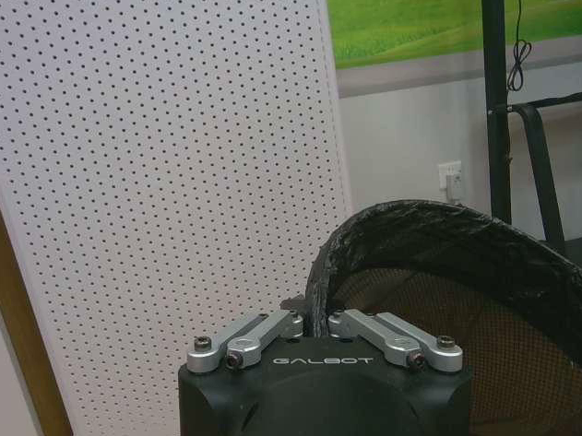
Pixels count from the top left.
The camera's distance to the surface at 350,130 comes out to 1140 millimetres.
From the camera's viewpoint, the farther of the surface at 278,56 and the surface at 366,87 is the surface at 366,87.
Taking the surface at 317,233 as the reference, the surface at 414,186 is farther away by 585 millimetres.
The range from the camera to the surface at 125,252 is 574 millimetres.
